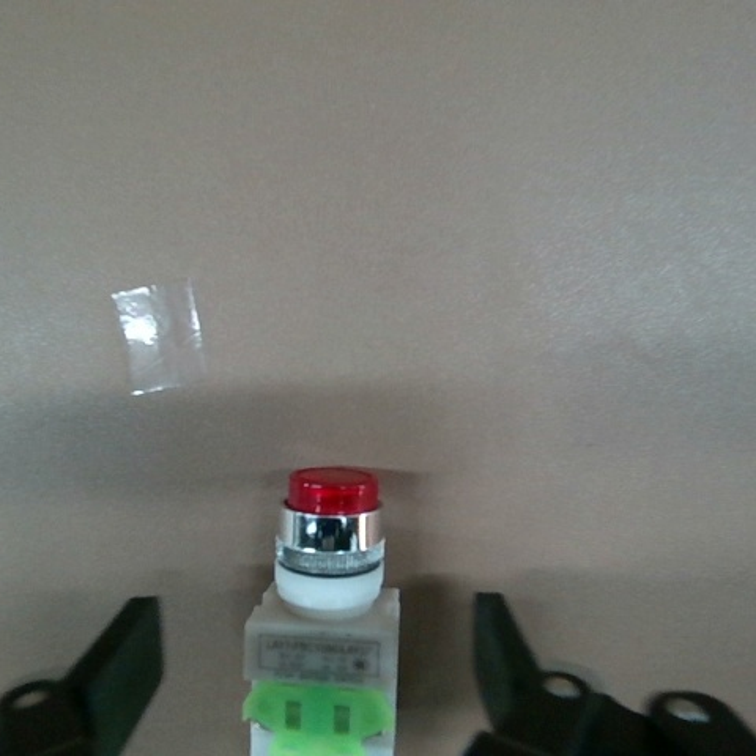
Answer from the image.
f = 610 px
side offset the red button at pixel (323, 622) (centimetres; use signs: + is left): -0.2
